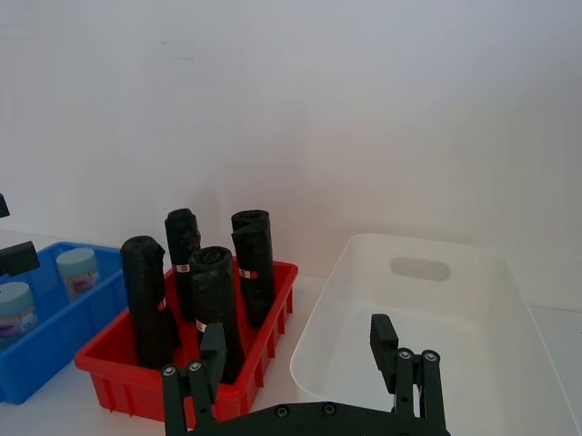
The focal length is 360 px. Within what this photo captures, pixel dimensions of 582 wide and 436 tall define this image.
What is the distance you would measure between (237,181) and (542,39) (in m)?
0.444

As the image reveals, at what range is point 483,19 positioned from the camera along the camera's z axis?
1.358 ft

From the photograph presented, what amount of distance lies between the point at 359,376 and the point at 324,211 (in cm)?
25.4

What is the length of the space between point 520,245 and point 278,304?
1.153 feet

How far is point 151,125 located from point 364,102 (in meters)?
0.354

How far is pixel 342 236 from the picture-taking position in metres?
0.581

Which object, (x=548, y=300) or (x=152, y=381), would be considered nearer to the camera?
(x=152, y=381)

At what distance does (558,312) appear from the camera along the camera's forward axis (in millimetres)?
513

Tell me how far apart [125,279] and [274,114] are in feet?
1.019

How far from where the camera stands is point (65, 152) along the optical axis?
672mm

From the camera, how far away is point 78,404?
381 mm

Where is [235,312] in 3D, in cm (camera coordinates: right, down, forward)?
(-5.6, 9.7, 37.0)

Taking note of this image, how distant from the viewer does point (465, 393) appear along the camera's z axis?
1.249 ft

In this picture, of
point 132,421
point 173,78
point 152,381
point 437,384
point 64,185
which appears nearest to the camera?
point 437,384

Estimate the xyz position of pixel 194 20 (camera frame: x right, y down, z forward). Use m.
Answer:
(-0.139, -0.288, 0.516)

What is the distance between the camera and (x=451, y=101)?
45.7 centimetres

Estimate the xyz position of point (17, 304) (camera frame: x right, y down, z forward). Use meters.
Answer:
(-0.333, 0.106, 0.434)

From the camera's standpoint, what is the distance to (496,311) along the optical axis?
419mm

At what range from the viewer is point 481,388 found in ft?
1.259

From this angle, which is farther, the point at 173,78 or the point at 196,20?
the point at 173,78

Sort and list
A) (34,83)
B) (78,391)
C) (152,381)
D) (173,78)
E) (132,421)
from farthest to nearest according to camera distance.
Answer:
(34,83)
(173,78)
(78,391)
(132,421)
(152,381)

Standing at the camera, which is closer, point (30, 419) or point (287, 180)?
point (30, 419)

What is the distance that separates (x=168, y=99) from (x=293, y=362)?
469 mm
